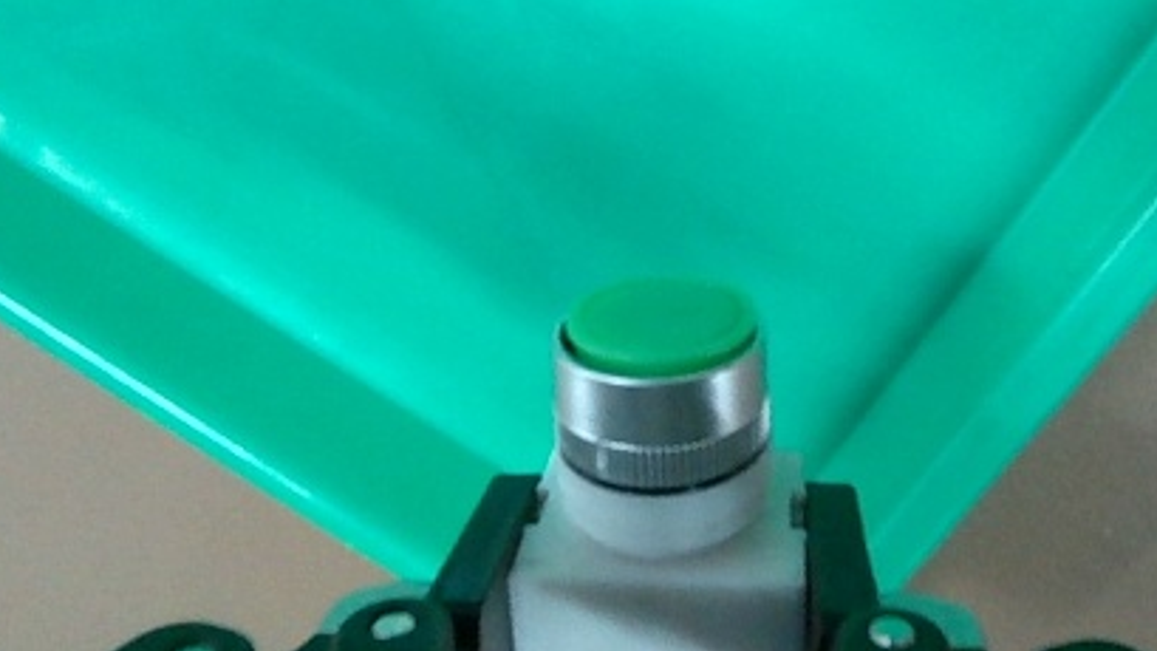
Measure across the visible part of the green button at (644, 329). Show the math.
Physical size: about 2.3 cm
Edge pixels: (567, 329), (756, 329)
Size in the image = 756 - 567 = 189 px
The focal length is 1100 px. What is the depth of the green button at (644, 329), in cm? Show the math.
Depth = focal length * physical size / size in the image = 1100 * 2.3 / 189 = 13.4 cm
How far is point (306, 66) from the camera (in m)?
0.23
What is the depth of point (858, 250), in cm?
21.6
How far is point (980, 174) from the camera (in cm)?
20.5
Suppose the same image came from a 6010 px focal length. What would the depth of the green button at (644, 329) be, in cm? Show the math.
Depth = focal length * physical size / size in the image = 6010 * 2.3 / 189 = 73.1 cm
